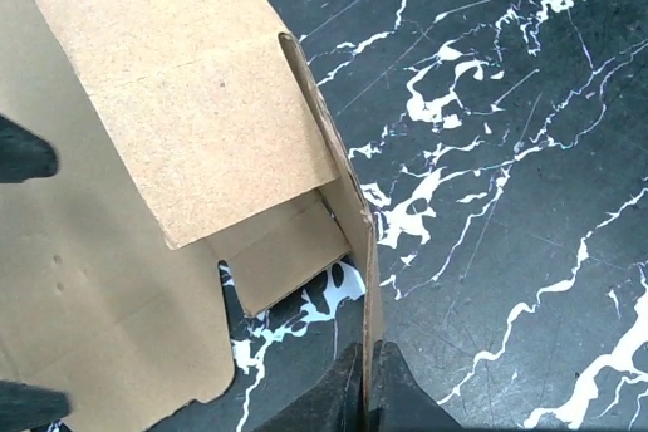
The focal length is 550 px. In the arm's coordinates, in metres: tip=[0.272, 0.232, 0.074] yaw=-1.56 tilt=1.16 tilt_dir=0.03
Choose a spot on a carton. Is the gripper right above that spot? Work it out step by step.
Carton: at (45, 284)
Spot straight below the gripper: (381, 380)
Offset right in the picture ≈ -0.138 m
Offset up in the picture ≈ 0.039 m
Picture right, in the arm's axes = (cos(yaw), sin(yaw)) = (cos(-1.56), sin(-1.56)) = (0.011, -1.000)
Picture up, in the arm's axes = (-sin(yaw), cos(yaw)) = (1.000, 0.011)
Move = offset right × picture right + offset up × picture up = -0.138 × (0.011, -1.000) + 0.039 × (1.000, 0.011) = (0.037, 0.138) m
New position = tip + move = (0.272, 0.232) + (0.037, 0.138) = (0.309, 0.370) m
Distance to move = √(0.037² + 0.138²) = 0.143 m
Lined up (within 0.02 m)? 0.143 ≥ 0.02, so no
